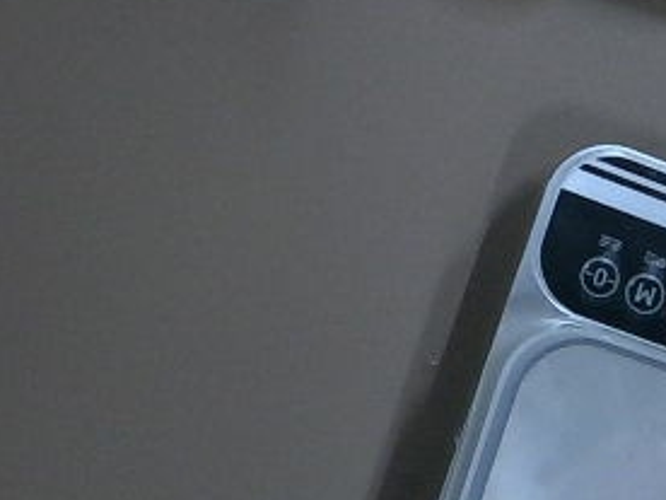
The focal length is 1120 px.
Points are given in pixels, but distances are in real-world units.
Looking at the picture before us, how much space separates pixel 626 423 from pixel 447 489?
0.053 meters

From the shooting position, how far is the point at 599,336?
1.011 ft

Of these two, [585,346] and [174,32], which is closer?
[585,346]

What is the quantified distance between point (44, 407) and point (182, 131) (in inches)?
3.47

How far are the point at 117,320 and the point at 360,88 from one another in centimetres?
9.9

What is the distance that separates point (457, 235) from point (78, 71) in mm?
122

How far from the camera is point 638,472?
0.309 meters

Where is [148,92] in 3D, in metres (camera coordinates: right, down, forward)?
(-0.054, -0.046, 0.331)

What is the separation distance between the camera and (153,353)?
1.092ft

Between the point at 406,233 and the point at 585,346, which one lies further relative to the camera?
the point at 406,233

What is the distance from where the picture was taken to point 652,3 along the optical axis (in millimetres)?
343

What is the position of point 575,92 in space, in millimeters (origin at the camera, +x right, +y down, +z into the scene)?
(75, -49, 342)

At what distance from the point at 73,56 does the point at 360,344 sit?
11.9 cm

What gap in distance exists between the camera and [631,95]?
0.344m

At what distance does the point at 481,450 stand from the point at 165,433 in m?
0.093

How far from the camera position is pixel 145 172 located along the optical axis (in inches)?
13.04

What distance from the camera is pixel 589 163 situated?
32.2cm

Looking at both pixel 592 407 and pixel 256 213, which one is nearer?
pixel 592 407

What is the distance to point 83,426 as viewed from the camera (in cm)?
33.2

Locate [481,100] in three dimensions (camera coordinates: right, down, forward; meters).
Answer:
(0.045, -0.046, 0.339)

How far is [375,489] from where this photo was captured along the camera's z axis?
339 millimetres
